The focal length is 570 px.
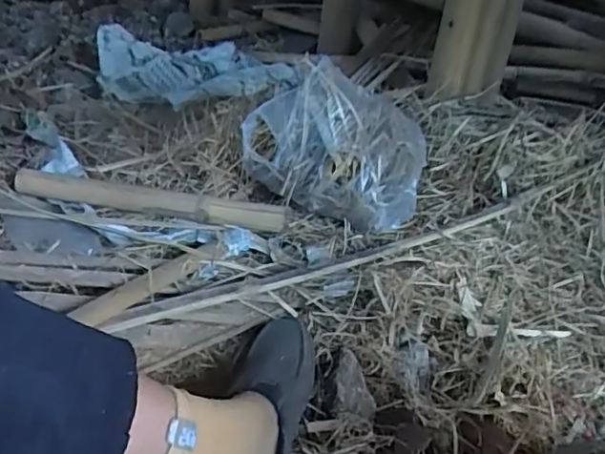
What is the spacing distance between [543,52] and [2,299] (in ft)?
4.713

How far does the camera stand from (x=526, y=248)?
924 millimetres

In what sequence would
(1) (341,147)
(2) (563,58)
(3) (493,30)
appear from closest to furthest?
(1) (341,147)
(3) (493,30)
(2) (563,58)

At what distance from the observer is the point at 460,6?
113.5 centimetres

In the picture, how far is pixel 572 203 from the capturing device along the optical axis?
1006 millimetres

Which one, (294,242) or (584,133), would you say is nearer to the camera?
(294,242)

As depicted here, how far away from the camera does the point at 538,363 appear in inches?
30.15

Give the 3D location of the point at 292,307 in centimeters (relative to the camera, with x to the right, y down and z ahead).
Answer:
(-1.4, 11.5, 81.0)

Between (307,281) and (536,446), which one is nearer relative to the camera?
(536,446)

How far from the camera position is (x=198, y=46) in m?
1.600

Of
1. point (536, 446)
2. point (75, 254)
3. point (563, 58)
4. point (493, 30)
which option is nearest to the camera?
point (536, 446)

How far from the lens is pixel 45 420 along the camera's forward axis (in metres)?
0.421

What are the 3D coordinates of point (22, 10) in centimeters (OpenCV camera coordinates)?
(-80.4, -62.1, 162.7)

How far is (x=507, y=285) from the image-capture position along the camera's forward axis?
868 mm

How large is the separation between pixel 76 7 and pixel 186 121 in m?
0.775

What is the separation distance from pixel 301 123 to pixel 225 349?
372 millimetres

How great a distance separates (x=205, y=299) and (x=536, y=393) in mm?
445

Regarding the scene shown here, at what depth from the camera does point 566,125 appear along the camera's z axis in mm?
1067

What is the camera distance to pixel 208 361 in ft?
2.356

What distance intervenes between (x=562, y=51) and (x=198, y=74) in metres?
0.941

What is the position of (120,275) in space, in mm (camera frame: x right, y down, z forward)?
(-242, 64, 754)

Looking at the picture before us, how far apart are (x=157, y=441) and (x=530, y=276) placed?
0.634m
